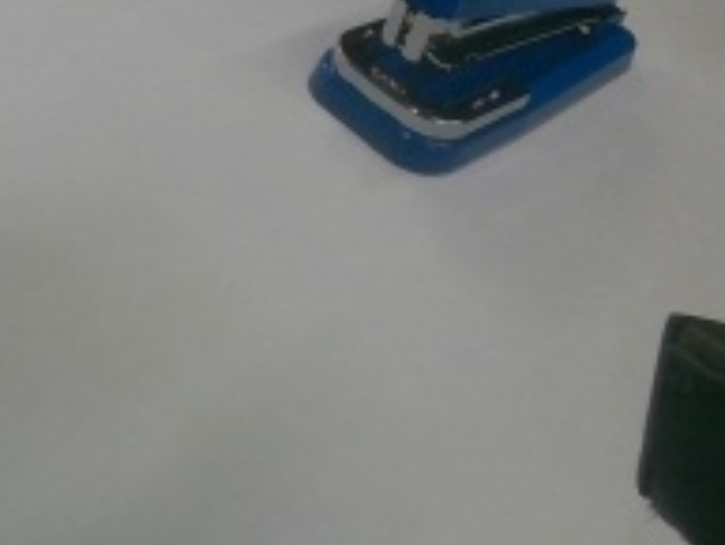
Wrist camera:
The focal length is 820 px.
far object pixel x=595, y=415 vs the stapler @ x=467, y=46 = stapler @ x=467, y=46
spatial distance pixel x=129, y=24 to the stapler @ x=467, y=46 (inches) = 4
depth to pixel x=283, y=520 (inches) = 7
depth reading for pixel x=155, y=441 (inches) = 7
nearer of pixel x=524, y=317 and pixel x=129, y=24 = pixel x=524, y=317
